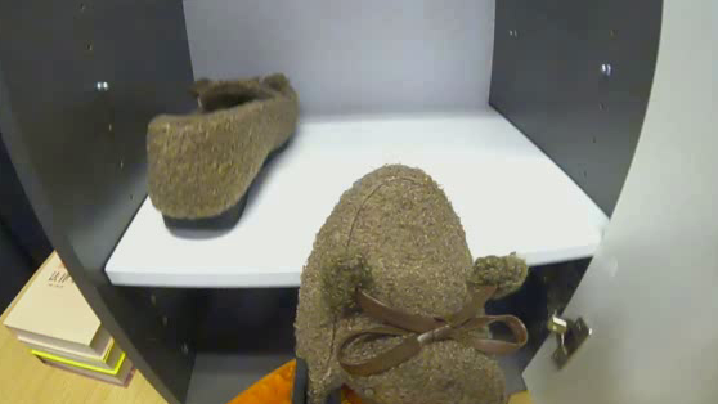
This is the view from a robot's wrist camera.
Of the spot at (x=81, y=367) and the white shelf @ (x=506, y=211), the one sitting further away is the spot at (x=81, y=367).
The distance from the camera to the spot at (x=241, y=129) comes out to twenty-six centimetres.
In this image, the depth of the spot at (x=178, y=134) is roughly twenty-three centimetres.
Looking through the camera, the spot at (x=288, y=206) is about thirty centimetres away.
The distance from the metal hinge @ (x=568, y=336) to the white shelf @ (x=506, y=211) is thirteen centimetres.
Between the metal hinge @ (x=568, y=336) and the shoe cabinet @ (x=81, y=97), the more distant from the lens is the metal hinge.
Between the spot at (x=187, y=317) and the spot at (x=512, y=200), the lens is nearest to the spot at (x=512, y=200).
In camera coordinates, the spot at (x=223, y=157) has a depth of twenty-five centimetres.
